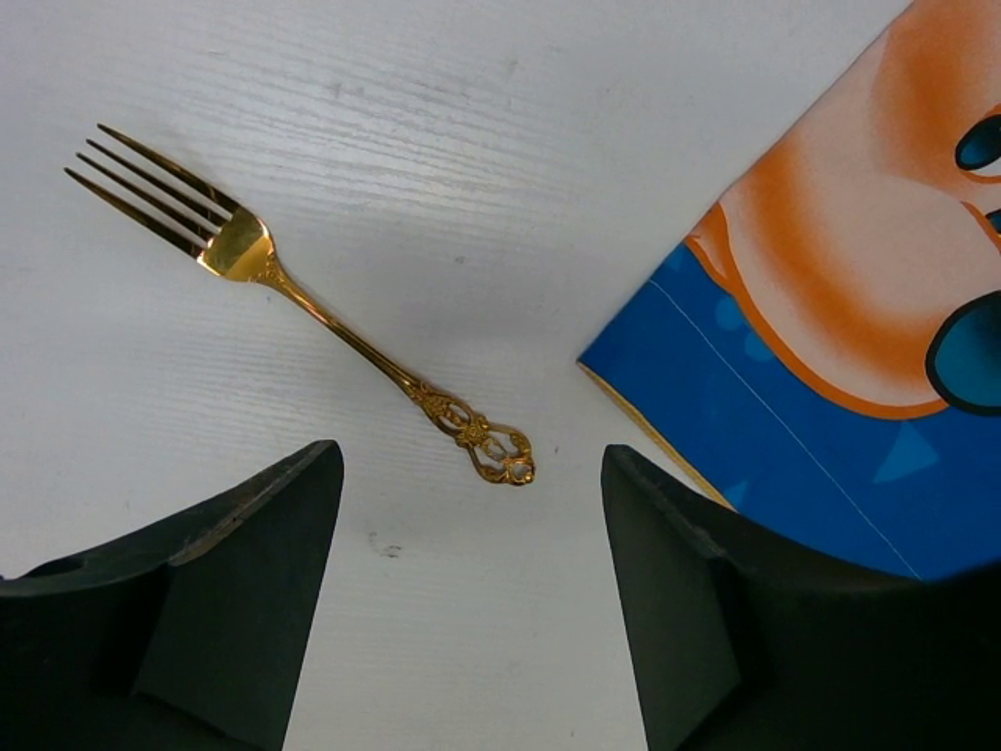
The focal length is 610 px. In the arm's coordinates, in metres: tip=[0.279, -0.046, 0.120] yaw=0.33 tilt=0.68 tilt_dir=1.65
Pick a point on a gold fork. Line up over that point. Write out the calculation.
Gold fork: at (362, 346)
Where the gripper would land: (430, 369)
Error right in the picture ~ -0.027 m
Error up in the picture ~ 0.011 m
Picture right, in the arm's axes = (cos(yaw), sin(yaw)) = (cos(0.33), sin(0.33)) = (0.946, 0.324)
Picture up, in the arm's axes = (-sin(yaw), cos(yaw)) = (-0.324, 0.946)
Move = error right * picture right + error up * picture up = -0.027 * (0.946, 0.324) + 0.011 * (-0.324, 0.946) = (-0.029, 0.002) m
Goal = tip + move = (0.279, -0.046) + (-0.029, 0.002) = (0.250, -0.044) m
Length of the move = sqrt((-0.029)**2 + 0.002**2) = 0.029 m
Lined up already (within 0.02 m)? 0.029 >= 0.02, so no
